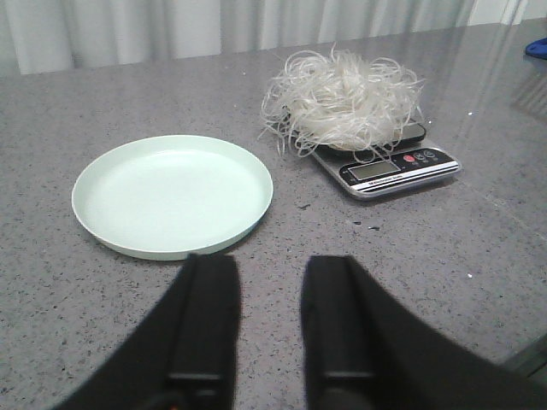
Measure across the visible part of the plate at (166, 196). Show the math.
True size ≈ 17.8 cm
Opposite edges: (72, 197), (271, 197)
Size in pixels = 271 - 72 = 199 px
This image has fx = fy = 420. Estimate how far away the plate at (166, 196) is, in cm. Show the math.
Depth = focal length · true size / size in pixels = 420 · 17.8 / 199 = 37.6 cm
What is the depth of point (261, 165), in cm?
43.4
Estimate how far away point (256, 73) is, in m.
0.699
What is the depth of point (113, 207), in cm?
39.3
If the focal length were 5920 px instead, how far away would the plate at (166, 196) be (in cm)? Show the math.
Depth = focal length · true size / size in pixels = 5920 · 17.8 / 199 = 529.5 cm
